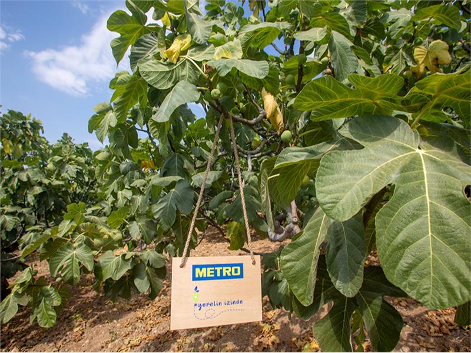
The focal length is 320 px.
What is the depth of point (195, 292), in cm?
68.1
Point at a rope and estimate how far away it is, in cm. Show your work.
Pixel: (201, 192)
Edge pixels: (181, 266), (221, 114)
Apparent span = sqrt((221 - 181)^2 + (266 - 114)^2) = 157 px
Real span ≈ 35.7 cm
Distance from the camera = focal length * real span / apparent span = 320 * 35.7 / 157 = 72.8 cm
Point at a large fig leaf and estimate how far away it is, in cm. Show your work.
Pixel: (350, 98)
Edge pixels: (294, 102), (400, 89)
Apparent span = sqrt((400 - 294)^2 + (102 - 89)^2) = 107 px
Real span ≈ 19.5 cm
Distance from the camera = focal length * real span / apparent span = 320 * 19.5 / 107 = 58.3 cm
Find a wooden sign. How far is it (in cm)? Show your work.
Pixel: (215, 292)
Edge pixels: (172, 299), (261, 283)
Apparent span = sqrt((261 - 172)^2 + (299 - 283)^2) = 90 px
Real span ≈ 19.9 cm
Distance from the camera = focal length * real span / apparent span = 320 * 19.9 / 90 = 70.8 cm
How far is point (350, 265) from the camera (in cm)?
58.4
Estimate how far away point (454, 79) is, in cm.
52.1
